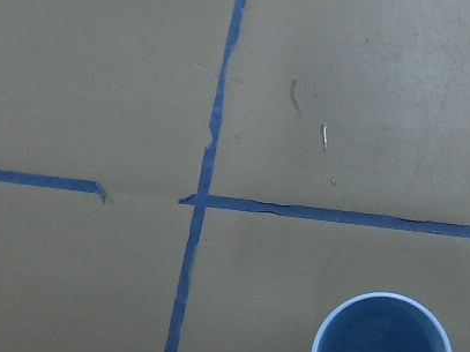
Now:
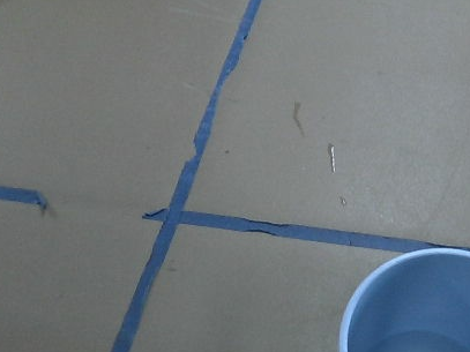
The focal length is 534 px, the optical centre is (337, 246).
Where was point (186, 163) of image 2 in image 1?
[205, 149]
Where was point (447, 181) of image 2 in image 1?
[420, 158]
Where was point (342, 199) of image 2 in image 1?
[332, 179]
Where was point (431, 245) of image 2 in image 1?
[401, 221]
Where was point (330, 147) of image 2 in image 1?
[323, 127]
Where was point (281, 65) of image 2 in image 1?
[278, 36]
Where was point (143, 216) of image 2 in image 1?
[179, 201]
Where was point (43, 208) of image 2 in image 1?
[102, 197]
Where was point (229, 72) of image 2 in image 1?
[232, 47]
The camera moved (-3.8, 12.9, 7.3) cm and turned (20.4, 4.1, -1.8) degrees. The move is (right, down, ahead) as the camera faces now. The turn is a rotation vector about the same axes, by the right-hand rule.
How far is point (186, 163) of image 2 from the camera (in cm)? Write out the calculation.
Match in image 1: (205, 149)
Lens distortion: small
With the camera's turn undone = (205, 149) rotated by (-20.4, -4.1, 1.8) degrees = (164, 336)
Parallax in y = 336 − 163 = 173 px
Pixels from centre = 336 − 246 = 90 px
Depth = (focal length × move down − pixels from centre × move ahead) / parallax = (534 × 12.9 − 90 × 7.3) / 173 = (6888.6 − 657) / 173 = 6231.6 / 173 = 36.0 cm
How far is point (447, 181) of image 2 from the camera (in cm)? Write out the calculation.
Match in image 1: (420, 158)
Lens distortion: small
With the camera's turn undone = (420, 158) rotated by (-20.4, -4.1, 1.8) degrees = (381, 352)
Parallax in y = 352 − 181 = 171 px
Pixels from centre = 352 − 246 = 106 px
Depth = (focal length × move down − pixels from centre × move ahead) / parallax = (534 × 12.9 − 106 × 7.3) / 171 = (6888.6 − 773.8) / 171 = 6114.8 / 171 = 35.8 cm
